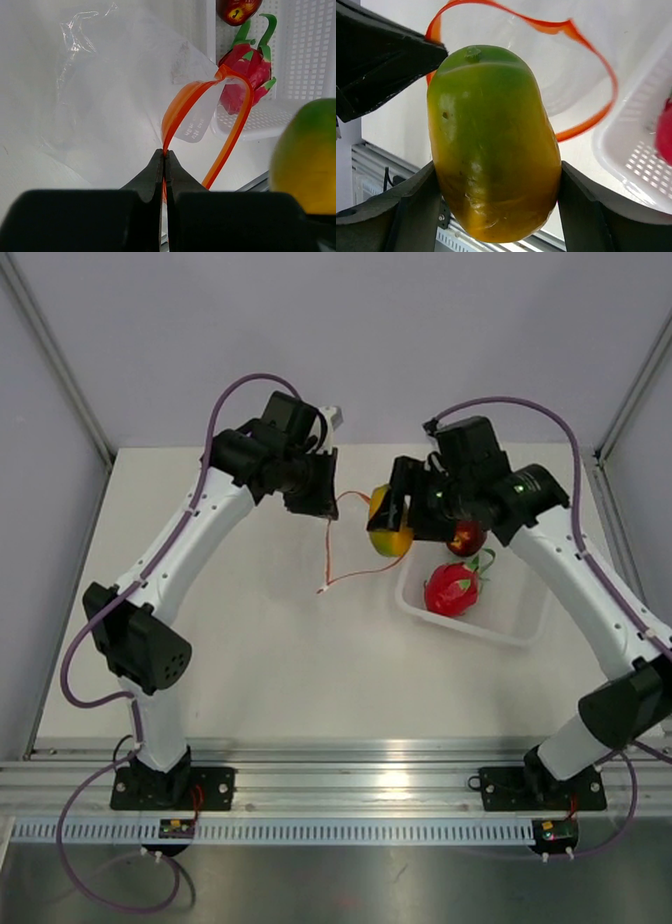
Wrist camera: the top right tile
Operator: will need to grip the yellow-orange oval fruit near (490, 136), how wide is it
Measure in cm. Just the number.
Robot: 5.8
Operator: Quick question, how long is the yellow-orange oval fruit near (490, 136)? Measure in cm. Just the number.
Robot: 9.4
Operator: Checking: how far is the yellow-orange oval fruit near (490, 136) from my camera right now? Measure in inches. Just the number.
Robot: 4.0
